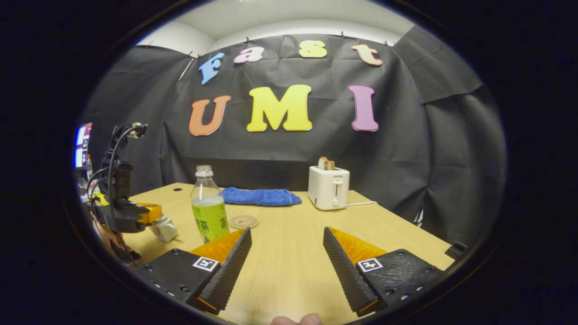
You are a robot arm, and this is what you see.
> What's the distance to the point at 208,174 from the camera position? Tell me briefly.
21.3 cm, roughly.
> distance the point at 240,234 and the point at 208,174
Tell me briefly.
Estimated: 13.8 cm.
> Give the depth of the point at 333,248 relative to the camera. Tell me briefly.
It's about 10.3 cm away.
> If I'm looking through this camera, how far away is the point at 296,240? Tell me briefly.
Close to 32.2 cm.
